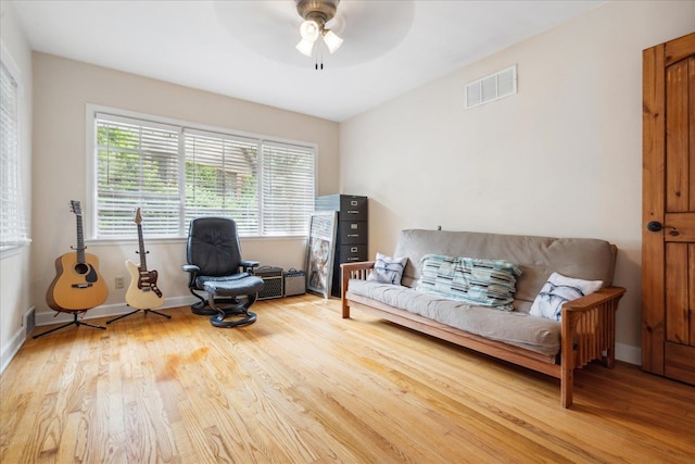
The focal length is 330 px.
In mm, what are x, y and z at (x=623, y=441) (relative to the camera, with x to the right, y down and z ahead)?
(1240, 940, 1479)

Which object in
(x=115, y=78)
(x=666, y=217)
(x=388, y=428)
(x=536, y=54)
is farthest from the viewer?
(x=115, y=78)

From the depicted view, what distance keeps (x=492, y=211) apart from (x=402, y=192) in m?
1.20

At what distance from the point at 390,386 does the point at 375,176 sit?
2981mm

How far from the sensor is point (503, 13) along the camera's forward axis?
2.49m

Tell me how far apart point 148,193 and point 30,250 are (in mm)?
1113

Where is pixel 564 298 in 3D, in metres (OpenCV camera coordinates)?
(1.38, 0.42, 2.10)

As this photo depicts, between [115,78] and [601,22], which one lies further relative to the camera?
[115,78]

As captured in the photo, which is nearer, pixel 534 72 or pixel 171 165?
pixel 534 72

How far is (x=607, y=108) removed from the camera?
2387 millimetres

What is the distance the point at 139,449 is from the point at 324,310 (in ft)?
7.91

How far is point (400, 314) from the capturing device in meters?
2.81

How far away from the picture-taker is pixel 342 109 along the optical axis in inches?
179

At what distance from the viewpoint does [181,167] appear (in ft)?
12.7

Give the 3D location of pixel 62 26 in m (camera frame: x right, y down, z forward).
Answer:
(-2.34, -1.69, 2.71)

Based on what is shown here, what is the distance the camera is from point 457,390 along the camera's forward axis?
76.6 inches

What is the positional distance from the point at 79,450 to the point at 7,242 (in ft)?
5.67

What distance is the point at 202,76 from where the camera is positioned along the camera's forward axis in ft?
11.8

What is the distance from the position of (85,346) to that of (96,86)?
2560mm

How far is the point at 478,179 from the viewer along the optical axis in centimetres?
322

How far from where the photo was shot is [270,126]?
14.8 ft

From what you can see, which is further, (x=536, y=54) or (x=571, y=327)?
(x=536, y=54)

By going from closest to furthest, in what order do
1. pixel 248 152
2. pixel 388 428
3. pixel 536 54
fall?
pixel 388 428
pixel 536 54
pixel 248 152
